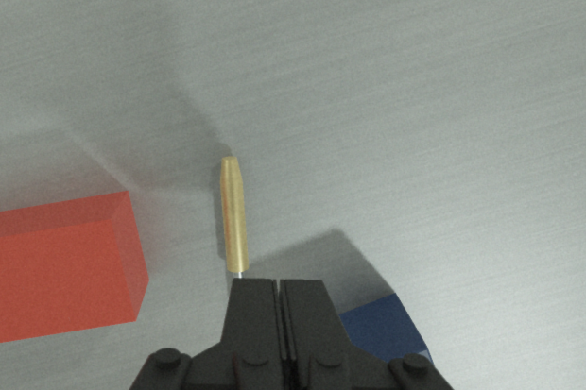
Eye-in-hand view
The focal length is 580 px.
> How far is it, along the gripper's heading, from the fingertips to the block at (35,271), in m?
0.012 meters.
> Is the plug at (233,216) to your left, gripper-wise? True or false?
True.
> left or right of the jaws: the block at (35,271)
Left.
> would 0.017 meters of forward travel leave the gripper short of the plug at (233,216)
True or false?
True.
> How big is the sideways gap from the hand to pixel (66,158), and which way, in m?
Left 0.059 meters.
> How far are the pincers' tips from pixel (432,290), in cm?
6.6 centimeters.
